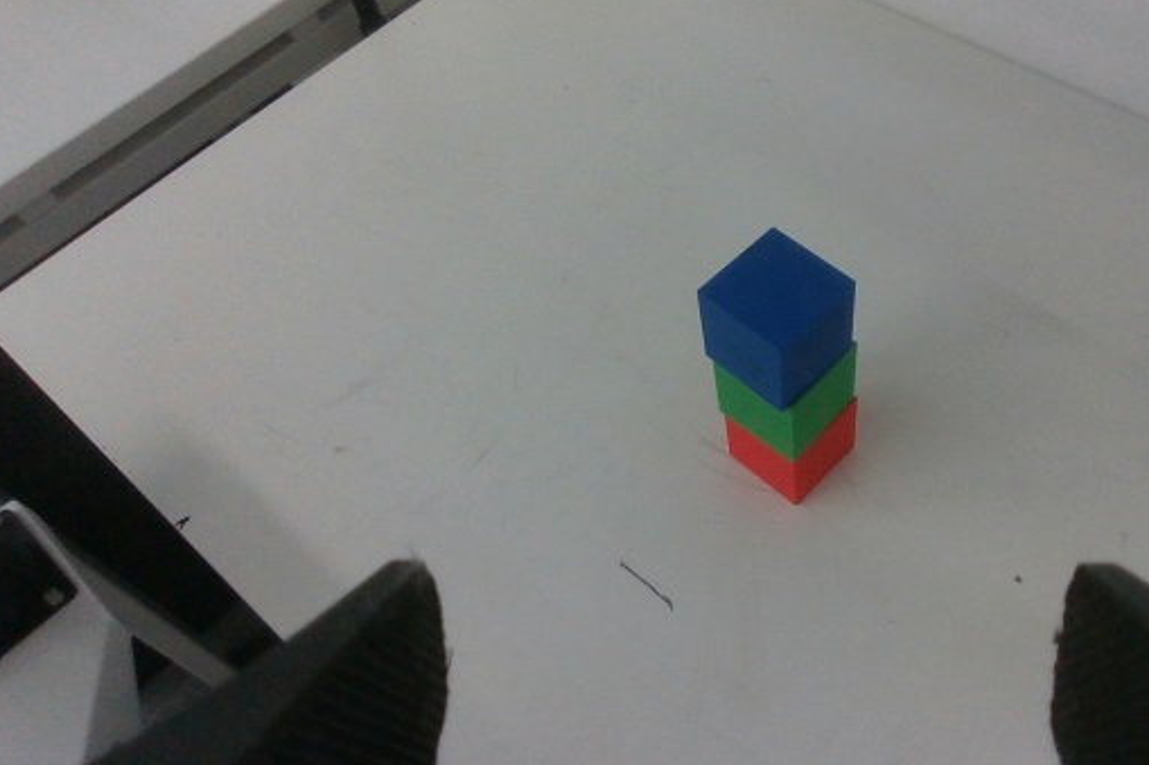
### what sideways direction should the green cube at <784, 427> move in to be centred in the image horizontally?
Left

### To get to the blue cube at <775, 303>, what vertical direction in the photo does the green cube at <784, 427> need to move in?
Up

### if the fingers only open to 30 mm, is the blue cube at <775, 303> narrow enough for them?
No

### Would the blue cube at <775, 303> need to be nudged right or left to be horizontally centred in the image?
Left

